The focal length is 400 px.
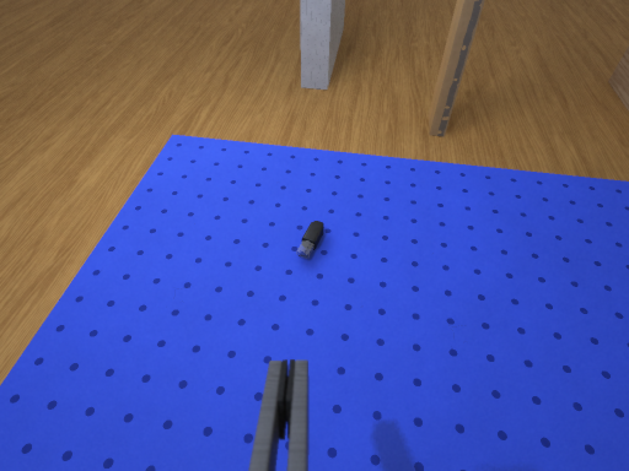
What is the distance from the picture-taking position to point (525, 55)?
7.378ft

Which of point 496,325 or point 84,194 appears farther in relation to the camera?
point 84,194

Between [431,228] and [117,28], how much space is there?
8.768 feet

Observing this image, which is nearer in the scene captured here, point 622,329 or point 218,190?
point 622,329

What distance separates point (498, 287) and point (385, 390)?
5.90 inches

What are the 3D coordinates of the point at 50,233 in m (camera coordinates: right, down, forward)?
(-0.844, -0.006, 1.296)

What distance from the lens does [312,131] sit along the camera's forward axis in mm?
1710

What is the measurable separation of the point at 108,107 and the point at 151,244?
1.71 metres

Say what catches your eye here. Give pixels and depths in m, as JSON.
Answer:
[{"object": "plug", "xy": [311, 238], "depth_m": 0.390}]

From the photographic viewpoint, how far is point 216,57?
7.140ft

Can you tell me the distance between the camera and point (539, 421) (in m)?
0.29

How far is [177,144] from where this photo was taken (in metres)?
0.51

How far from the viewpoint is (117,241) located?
15.85 inches

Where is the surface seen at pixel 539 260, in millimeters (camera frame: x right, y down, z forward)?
(220, 25, 394)

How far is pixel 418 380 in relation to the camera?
311 mm

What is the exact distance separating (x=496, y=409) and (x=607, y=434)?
0.08 meters

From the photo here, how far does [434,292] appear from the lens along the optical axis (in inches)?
14.44

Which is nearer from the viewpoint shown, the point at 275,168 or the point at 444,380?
the point at 444,380
